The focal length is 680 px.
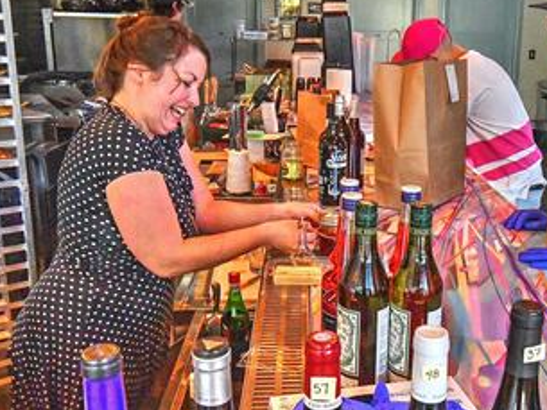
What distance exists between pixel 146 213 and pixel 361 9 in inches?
349

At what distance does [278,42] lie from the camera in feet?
22.1

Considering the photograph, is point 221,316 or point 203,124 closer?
point 221,316

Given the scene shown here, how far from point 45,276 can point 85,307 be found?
16cm

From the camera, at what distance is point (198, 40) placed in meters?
1.79

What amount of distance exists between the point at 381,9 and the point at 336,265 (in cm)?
918

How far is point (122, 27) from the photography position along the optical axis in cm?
185

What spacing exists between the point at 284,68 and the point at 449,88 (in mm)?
4344

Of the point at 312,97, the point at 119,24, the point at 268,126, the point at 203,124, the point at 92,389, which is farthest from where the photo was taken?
the point at 203,124

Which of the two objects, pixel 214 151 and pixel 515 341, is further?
pixel 214 151

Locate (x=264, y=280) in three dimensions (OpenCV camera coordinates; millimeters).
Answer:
(-18, 173, 1581)

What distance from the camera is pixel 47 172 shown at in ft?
13.4

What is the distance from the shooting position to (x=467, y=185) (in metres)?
2.11

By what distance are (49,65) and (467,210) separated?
4.79 metres

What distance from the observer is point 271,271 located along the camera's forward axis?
1.60 metres

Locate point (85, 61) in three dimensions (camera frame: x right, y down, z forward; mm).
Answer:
(-1642, -1269, 6240)

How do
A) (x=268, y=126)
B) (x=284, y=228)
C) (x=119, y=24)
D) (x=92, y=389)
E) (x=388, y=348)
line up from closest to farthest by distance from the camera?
(x=92, y=389) → (x=388, y=348) → (x=284, y=228) → (x=119, y=24) → (x=268, y=126)

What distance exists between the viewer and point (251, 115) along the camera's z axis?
3.58m

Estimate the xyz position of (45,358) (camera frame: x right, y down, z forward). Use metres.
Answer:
(-0.55, 0.38, 1.76)

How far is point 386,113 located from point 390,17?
8639mm

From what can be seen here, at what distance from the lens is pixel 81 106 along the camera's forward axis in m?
4.64

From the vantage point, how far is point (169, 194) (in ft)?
5.59
